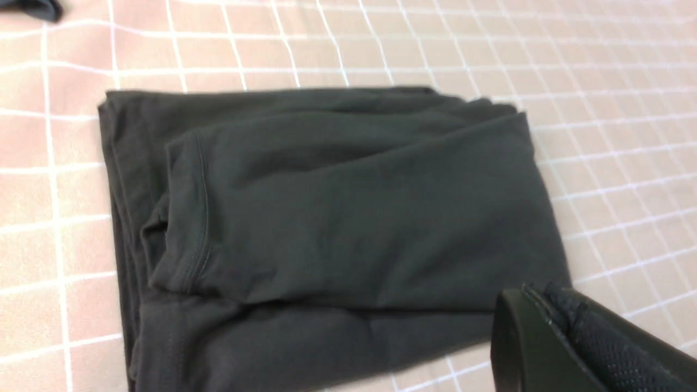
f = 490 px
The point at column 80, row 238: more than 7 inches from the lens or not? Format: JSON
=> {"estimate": true}
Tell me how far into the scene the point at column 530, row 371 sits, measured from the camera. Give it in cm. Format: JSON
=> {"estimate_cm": 8.5}
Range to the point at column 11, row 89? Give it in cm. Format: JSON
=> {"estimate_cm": 33.5}
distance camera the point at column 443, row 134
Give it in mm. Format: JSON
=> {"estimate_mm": 416}
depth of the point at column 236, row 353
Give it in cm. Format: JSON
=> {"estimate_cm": 28.3}
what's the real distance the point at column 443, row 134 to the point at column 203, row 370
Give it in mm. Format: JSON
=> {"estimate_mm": 262}
